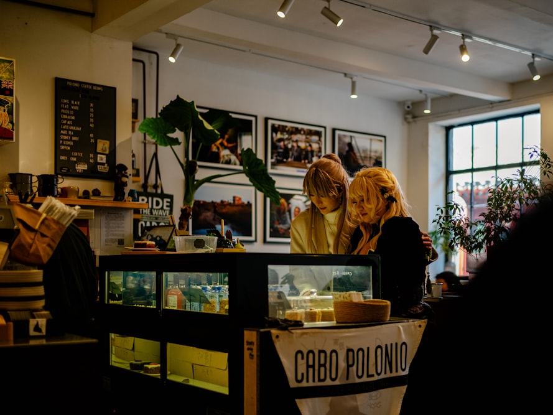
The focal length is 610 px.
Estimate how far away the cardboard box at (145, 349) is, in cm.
341.6
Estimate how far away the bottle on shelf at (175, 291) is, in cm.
306.6
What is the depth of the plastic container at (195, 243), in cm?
305.5
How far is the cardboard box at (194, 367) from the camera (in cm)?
295.5
